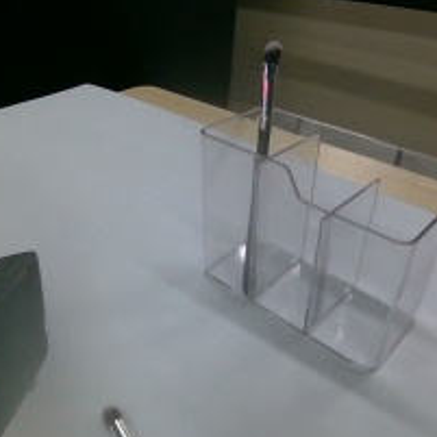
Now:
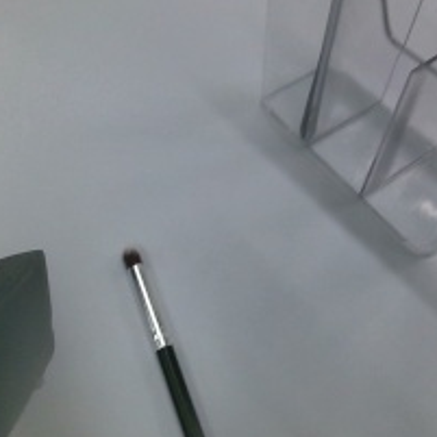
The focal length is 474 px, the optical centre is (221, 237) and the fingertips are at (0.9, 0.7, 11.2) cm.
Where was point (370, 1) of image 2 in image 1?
[281, 174]
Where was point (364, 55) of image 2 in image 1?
[281, 226]
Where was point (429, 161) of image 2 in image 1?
[350, 298]
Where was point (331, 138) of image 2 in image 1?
[269, 291]
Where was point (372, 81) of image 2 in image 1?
[292, 244]
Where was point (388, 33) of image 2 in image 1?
[298, 196]
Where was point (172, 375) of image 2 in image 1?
out of view
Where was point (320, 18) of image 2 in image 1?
[245, 199]
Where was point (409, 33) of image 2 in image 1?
[312, 196]
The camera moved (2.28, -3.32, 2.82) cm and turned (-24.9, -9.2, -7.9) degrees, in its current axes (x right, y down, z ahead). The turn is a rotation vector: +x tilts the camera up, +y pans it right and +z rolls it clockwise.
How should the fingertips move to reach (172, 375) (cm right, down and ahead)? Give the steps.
In image 1: out of view, so can't triangulate
Depth ~ 18.7 cm
Right of the camera = (x - centre x) * depth / focal length = (172 - 221) * 18.7 / 474 = -1.9 cm
Down from the camera = (y - centre y) * depth / focal length = (375 - 237) * 18.7 / 474 = 5.4 cm
From the fingertips = (right, down, depth) - fingertips = (-1.9, 5.4, 18.7) - (0.9, 0.7, 11.2) = (-2.8, 4.7, 7.5) cm
Is that point where the fingertips would close? no
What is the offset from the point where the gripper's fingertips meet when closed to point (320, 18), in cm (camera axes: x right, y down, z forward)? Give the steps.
In image 1: (245, 199)
Lens distortion: small
Corrected for the turn = (245, 199) rotated by (24.9, 9.2, 7.9) degrees = (355, -24)
Shift in y = -24 - 18 = -42 px
Pixels from centre = -24 - 237 = -261 px
Depth = (focal length * move down - pixels from centre * move ahead) / shift = (474 * (-3.32) - (-261) * 2.82) / (-42) = (-1573.68 - (-736.02)) / (-42) = -837.66 / (-42) = 19.9 cm
Right of the camera = (x - centre x) * depth / focal length = (320 - 221) * 19.9 / 474 = 4.2 cm
Down from the camera = (y - centre y) * depth / focal length = (18 - 237) * 19.9 / 474 = -9.2 cm
From the fingertips = (right, down, depth) - fingertips = (4.2, -9.2, 19.9) - (0.9, 0.7, 11.2) = (3.3, -9.9, 8.7) cm
Is that point where the fingertips would close? no
